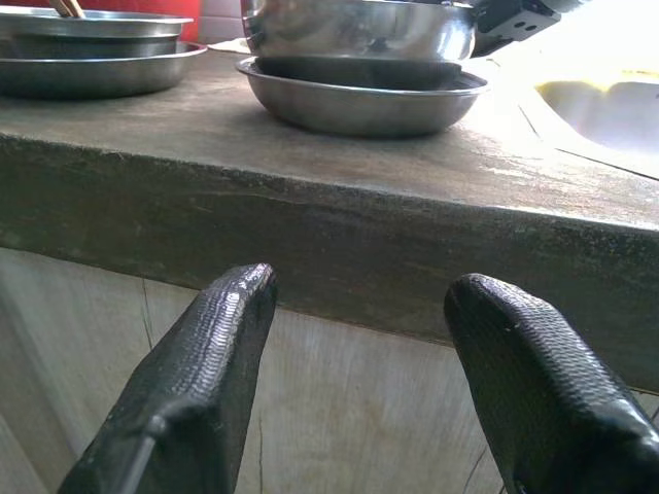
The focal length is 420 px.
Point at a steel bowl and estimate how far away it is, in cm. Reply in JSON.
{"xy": [348, 110], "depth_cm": 22.3}
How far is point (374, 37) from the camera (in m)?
0.216
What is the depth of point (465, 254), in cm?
18.2
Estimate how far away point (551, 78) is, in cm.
54.7
